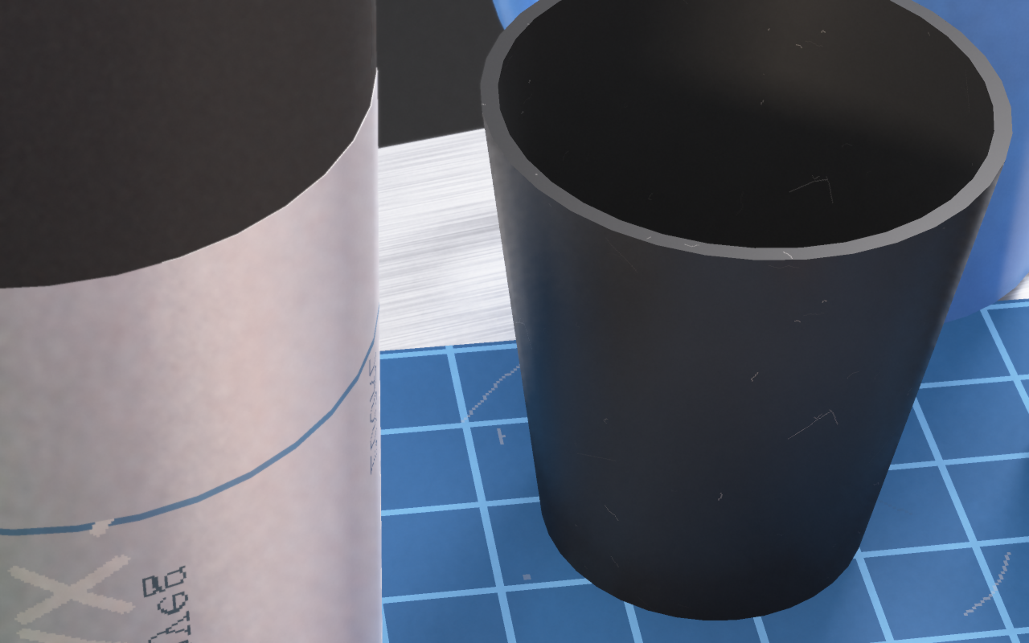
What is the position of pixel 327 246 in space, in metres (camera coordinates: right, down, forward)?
(-0.023, -0.009, 0.306)

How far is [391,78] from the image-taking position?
198.2 cm

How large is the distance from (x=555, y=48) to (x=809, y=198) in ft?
0.200

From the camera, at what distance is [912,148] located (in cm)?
44.9

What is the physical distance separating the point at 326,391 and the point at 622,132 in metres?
0.158

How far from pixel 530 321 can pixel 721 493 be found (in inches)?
1.74

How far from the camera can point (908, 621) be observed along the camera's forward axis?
45.8 cm

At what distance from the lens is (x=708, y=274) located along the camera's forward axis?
1.276 feet

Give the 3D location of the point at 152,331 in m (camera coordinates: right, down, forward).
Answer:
(-0.042, 0.001, 0.290)

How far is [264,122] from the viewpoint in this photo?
284 millimetres

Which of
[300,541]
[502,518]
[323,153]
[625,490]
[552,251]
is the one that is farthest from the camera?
[502,518]

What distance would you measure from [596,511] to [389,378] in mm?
76

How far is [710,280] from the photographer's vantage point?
390mm

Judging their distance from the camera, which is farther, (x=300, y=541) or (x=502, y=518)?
(x=502, y=518)

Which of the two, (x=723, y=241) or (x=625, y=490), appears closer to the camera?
(x=625, y=490)

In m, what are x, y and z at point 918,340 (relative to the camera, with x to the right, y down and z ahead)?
(0.068, 0.003, 0.419)

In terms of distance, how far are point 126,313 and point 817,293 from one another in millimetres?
140

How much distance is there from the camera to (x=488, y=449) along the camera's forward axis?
490 millimetres

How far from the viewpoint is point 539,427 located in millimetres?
449

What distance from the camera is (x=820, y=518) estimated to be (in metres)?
0.441

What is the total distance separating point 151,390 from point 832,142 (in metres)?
0.201

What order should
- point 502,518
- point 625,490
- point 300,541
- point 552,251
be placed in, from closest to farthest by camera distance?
point 300,541 < point 552,251 < point 625,490 < point 502,518
